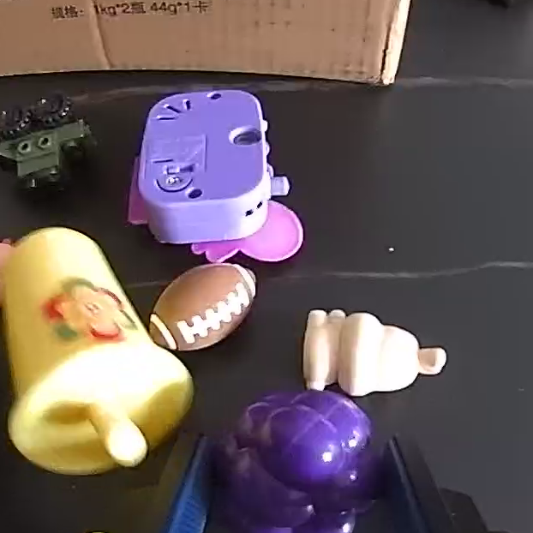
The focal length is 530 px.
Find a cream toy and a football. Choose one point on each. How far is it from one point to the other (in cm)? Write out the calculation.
Cream toy: pixel (362, 352), depth ≈ 12.6 cm
Football: pixel (208, 307), depth ≈ 13.5 cm
Difference across the image ≈ 4.0 cm
Depth difference = 13.5 - 12.6 = 0.9 cm
Distance = √(difference across the image² + depth difference²) = √(4.0² + 0.9²) = 4.1 cm
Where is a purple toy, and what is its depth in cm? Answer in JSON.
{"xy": [204, 164], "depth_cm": 15.0}
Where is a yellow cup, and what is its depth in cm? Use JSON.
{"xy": [88, 348], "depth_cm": 10.4}
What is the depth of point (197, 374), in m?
0.143
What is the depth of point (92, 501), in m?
0.122
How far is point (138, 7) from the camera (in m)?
0.189
